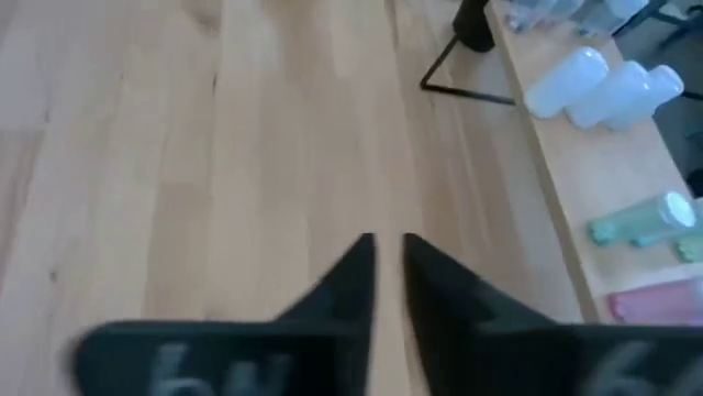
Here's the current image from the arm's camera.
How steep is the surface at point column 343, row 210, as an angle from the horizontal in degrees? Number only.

0

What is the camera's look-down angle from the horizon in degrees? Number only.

58

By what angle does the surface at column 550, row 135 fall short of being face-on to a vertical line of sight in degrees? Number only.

2

